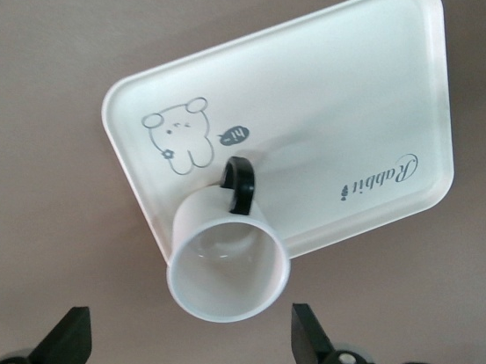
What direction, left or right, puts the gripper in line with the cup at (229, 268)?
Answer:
Right.
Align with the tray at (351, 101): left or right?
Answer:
Right.
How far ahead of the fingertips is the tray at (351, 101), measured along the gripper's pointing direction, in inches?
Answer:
6.3 inches.
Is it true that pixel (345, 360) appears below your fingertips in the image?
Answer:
Yes.
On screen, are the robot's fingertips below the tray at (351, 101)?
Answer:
Yes.
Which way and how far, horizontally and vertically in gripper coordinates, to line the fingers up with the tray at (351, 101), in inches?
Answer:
Right by 5.4 inches; up by 4.9 inches.
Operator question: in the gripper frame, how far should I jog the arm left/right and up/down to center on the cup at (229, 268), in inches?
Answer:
Right by 1.0 inches; down by 1.5 inches.
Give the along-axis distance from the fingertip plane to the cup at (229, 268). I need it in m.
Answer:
0.178 meters.
